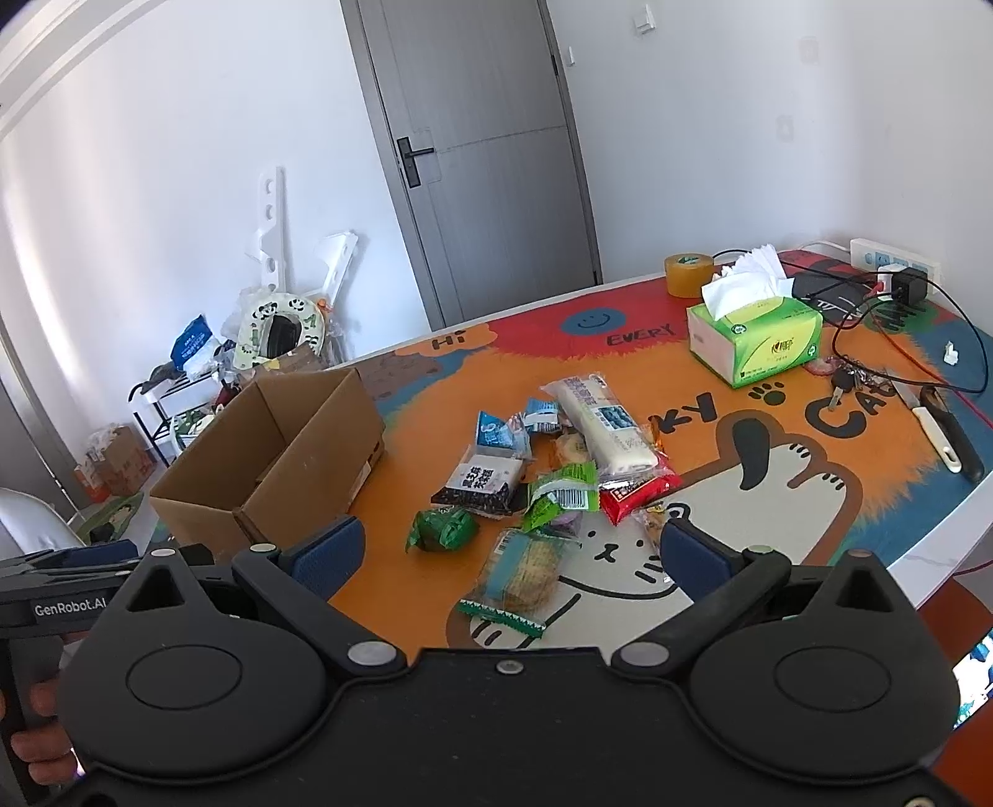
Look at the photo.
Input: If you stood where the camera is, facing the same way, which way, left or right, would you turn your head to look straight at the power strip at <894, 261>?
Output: right
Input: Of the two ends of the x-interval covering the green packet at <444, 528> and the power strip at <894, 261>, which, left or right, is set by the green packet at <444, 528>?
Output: left
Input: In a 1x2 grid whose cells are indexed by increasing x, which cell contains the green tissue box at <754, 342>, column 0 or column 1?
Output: column 1
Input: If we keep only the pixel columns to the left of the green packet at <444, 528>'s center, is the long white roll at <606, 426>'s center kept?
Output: no
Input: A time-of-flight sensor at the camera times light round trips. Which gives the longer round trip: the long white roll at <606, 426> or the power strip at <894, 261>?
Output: the power strip
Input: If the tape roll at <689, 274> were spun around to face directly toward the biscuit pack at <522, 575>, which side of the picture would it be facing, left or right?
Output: left
